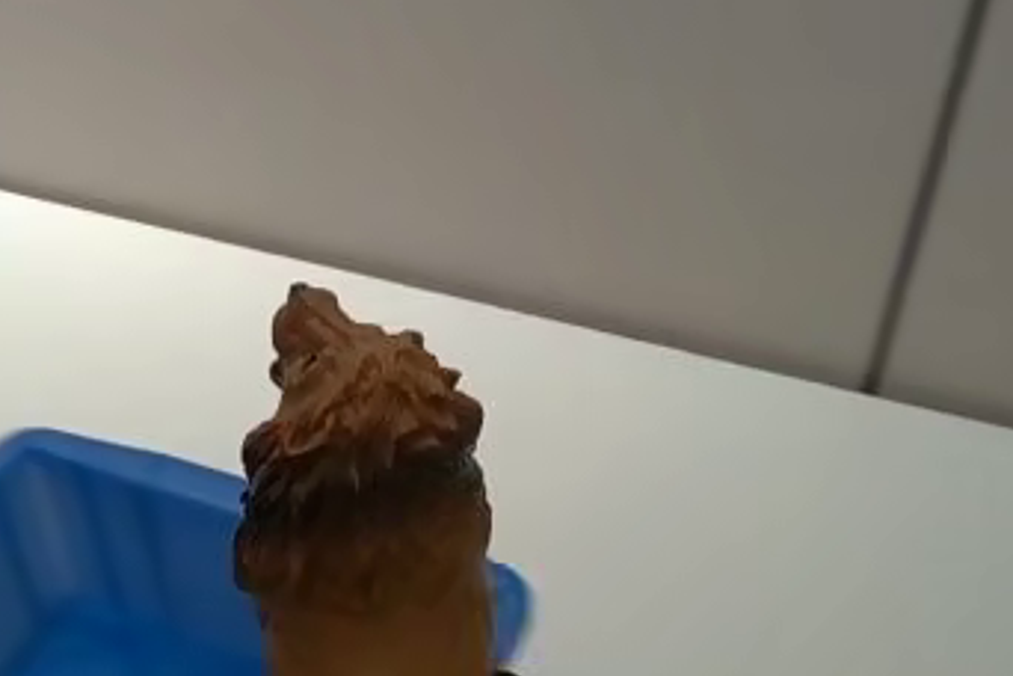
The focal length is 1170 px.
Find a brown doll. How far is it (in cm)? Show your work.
Position in the image: (365, 526)
Edge pixels: (265, 620), (490, 617)
Span in pixels = sqrt((490 - 265)^2 + (620 - 617)^2) = 225 px
True span: about 2.8 cm
Depth = focal length * true span / span in pixels = 1170 * 2.8 / 225 = 14.6 cm
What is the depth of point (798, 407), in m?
0.48
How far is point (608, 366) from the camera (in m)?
0.51
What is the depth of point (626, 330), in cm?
53.3
